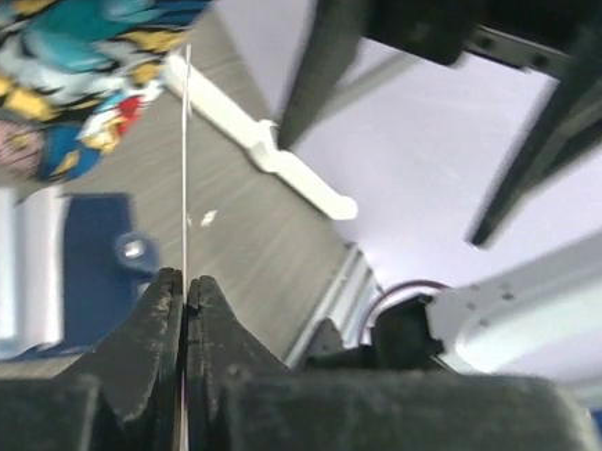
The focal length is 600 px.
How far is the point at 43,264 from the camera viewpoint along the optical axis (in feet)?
1.039

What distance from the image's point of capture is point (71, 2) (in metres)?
0.356

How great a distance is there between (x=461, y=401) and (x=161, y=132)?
543mm

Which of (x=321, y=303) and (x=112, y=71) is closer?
(x=112, y=71)

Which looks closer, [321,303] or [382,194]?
[321,303]

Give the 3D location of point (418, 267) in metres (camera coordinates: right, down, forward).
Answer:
(0.158, 0.058, 0.871)

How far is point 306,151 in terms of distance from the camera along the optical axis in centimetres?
84.1

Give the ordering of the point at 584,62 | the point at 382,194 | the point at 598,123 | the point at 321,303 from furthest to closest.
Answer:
the point at 382,194 > the point at 321,303 > the point at 598,123 > the point at 584,62

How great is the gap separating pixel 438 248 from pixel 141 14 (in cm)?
58.7

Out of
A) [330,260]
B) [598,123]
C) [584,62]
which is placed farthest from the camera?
[330,260]

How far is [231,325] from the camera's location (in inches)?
4.05

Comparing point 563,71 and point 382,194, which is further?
point 382,194

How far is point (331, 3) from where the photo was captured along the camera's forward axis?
0.642 ft

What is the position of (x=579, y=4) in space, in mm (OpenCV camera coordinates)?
(90, -73, 215)

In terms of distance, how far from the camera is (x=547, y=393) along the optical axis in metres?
0.037

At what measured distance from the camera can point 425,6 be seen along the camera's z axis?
0.230 meters

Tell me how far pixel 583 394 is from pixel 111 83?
70.7 centimetres

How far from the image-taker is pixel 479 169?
80.3 cm

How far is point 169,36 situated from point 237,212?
24.2 cm

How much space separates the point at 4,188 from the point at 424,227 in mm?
604

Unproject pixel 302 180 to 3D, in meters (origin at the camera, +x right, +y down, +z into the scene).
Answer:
(-0.001, -0.056, 0.756)

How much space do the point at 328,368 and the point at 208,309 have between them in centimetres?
49.1

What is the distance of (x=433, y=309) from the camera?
0.538 m
